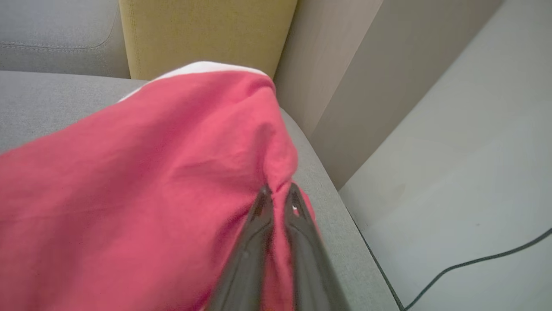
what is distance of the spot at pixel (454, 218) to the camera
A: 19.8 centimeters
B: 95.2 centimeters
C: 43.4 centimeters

C

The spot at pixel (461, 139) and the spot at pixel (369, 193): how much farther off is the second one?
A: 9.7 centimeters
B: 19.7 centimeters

B

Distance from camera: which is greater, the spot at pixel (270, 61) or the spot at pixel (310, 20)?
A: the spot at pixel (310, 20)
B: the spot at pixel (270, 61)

B

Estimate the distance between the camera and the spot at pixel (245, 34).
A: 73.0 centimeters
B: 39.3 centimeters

B

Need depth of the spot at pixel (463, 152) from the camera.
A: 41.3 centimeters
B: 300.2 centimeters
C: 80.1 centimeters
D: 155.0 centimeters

A

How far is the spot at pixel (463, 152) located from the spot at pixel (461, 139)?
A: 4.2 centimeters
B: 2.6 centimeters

B

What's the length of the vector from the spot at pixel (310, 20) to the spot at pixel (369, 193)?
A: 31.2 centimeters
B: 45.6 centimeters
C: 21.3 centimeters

B

